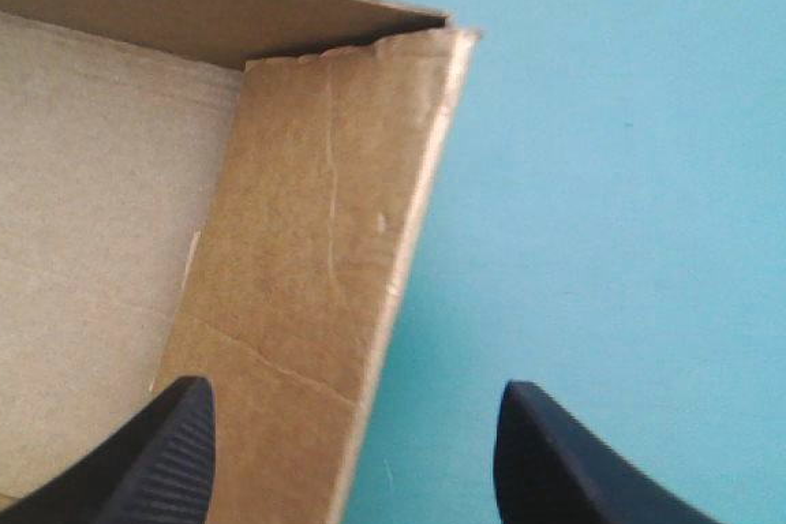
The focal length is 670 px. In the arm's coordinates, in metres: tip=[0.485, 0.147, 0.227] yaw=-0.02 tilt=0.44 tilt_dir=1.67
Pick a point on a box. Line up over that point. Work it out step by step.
Box: pixel (175, 152)
Where the gripper would land: (361, 400)
Offset right in the image ~ -0.075 m
Offset up in the image ~ 0.078 m
Image right, in the arm's axes = (cos(yaw), sin(yaw)) = (cos(-0.02), sin(-0.02)) = (1.000, -0.020)
Image up, in the arm's axes = (-sin(yaw), cos(yaw)) = (0.020, 1.000)
Move = offset right * image right + offset up * image up = -0.075 * (1.000, -0.020) + 0.078 * (0.020, 1.000) = (-0.073, 0.080) m
Goal = tip + move = (0.485, 0.147) + (-0.073, 0.080) = (0.412, 0.227) m
Length of the move = sqrt((-0.073)**2 + 0.080**2) = 0.108 m
Already lined up (within 0.02 m)? 0.108 >= 0.02, so no
